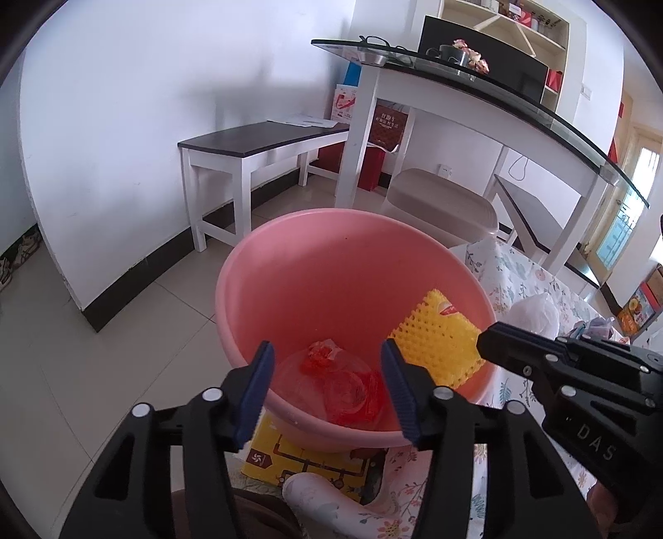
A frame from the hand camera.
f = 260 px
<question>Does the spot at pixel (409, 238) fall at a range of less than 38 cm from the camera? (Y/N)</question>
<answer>Y</answer>
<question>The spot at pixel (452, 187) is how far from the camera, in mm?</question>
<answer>590 mm</answer>
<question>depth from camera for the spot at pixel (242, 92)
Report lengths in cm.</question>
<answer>77.0 cm</answer>
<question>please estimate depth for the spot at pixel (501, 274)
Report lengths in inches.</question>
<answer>11.4 in</answer>
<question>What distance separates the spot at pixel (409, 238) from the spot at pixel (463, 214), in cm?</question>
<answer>29.9 cm</answer>
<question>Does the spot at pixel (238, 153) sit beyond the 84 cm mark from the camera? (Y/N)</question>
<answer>N</answer>
